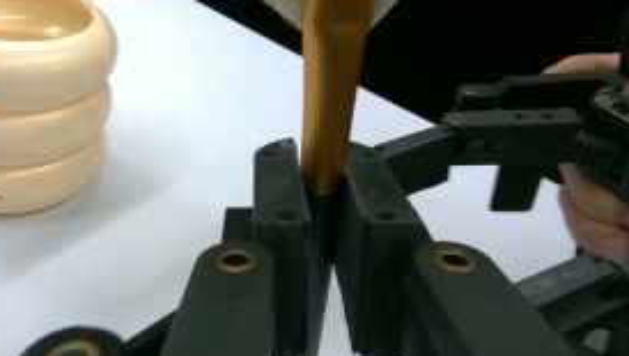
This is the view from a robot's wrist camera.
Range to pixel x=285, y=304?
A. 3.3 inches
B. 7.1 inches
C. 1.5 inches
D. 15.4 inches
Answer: A
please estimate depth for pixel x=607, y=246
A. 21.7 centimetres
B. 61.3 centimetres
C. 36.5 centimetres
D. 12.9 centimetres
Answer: A
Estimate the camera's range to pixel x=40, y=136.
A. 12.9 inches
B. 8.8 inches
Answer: B
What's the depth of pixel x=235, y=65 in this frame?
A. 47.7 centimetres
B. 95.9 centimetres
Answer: A
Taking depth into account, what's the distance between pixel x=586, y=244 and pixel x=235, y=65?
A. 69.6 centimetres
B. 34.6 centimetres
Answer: B
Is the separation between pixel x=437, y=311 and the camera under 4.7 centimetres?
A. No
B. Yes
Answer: A
